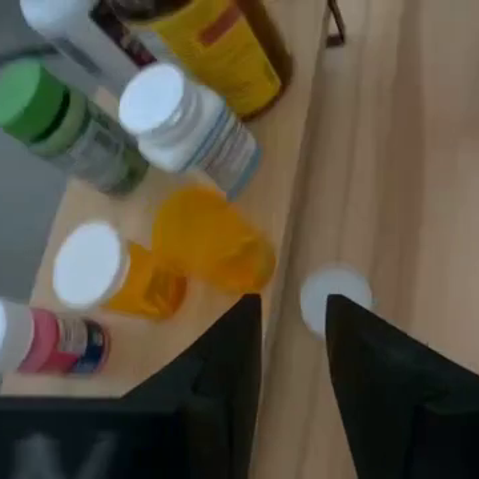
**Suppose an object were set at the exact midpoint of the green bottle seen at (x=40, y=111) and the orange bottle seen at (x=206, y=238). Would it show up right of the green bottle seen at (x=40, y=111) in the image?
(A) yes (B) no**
A

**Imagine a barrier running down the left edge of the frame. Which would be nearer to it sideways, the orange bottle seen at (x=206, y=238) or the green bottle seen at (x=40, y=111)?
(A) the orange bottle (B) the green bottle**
B

